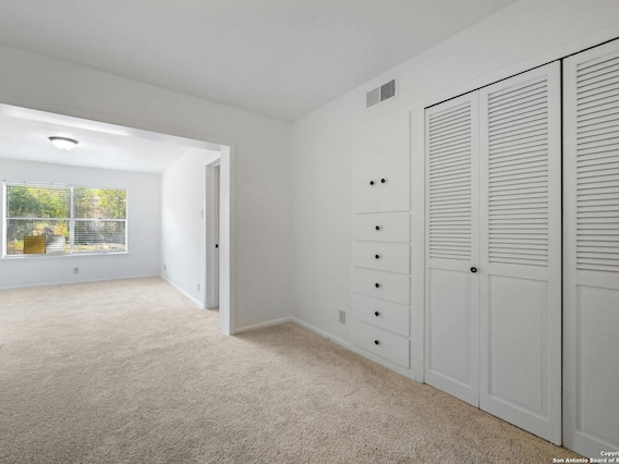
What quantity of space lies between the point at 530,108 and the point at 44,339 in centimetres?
482

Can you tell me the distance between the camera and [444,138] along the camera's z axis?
2189 millimetres

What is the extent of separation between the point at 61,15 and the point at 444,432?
360 cm

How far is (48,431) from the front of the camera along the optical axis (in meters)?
1.63

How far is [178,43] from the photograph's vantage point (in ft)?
6.94

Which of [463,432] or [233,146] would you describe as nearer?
[463,432]

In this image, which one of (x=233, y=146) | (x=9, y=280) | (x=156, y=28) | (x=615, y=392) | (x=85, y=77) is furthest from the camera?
(x=9, y=280)

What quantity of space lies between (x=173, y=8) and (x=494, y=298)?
2.80m

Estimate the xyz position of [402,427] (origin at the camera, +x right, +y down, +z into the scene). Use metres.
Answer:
(0.57, 1.20, 1.77)

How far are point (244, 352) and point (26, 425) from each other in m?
1.57

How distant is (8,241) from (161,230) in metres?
2.83

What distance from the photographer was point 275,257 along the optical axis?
3.61 m

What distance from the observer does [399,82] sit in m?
2.47

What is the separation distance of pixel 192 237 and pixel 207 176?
1.31 metres

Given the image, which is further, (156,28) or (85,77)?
(85,77)

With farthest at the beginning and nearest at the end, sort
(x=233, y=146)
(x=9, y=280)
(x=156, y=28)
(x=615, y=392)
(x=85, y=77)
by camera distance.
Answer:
(x=9, y=280)
(x=233, y=146)
(x=85, y=77)
(x=156, y=28)
(x=615, y=392)

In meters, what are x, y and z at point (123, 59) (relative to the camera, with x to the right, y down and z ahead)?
(-1.55, -1.44, 2.29)

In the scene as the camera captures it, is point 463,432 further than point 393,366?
No

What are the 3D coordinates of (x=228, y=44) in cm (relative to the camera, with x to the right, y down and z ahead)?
(-63, -144, 214)

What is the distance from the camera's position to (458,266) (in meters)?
2.10

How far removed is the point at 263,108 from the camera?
3313 mm

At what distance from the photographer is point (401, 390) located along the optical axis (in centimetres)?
218

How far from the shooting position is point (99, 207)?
6410mm
